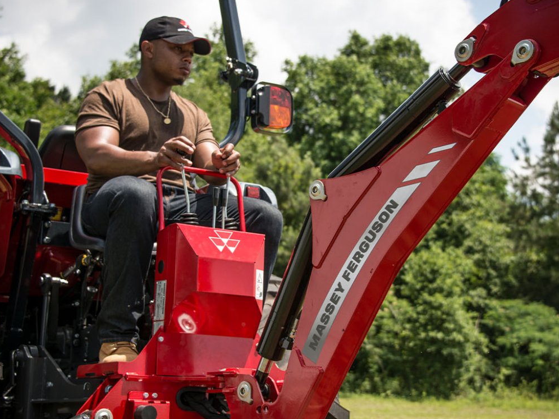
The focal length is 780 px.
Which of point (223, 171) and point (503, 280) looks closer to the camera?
point (223, 171)

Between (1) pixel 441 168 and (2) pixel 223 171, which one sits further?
(2) pixel 223 171

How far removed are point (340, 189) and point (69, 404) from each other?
1629 millimetres

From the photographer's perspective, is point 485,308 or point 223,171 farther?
point 485,308

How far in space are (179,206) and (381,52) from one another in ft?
98.1

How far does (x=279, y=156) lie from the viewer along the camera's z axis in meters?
22.1

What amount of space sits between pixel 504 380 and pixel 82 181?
18.1 m

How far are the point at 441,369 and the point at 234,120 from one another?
15794 millimetres

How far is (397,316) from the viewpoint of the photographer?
63.5 feet

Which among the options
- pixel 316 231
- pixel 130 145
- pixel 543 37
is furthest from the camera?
pixel 130 145

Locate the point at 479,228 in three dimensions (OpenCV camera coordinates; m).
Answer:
(6.20, 0.59, 24.26)

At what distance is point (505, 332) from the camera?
2156cm

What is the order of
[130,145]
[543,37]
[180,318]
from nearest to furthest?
[543,37] → [180,318] → [130,145]

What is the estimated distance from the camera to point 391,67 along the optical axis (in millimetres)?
31849

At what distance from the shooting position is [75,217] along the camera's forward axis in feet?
12.0

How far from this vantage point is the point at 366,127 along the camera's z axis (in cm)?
2827

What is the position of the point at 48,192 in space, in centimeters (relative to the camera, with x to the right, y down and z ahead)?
(-128, -9, 435)

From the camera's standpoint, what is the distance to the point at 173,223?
10.5 feet

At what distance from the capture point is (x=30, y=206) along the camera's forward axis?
3.56 m

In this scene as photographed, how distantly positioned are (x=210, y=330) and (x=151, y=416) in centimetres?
41

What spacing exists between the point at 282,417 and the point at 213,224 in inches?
39.2

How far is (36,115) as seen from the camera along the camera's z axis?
78.9ft

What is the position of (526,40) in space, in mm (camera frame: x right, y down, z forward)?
(671, -458, 2127)
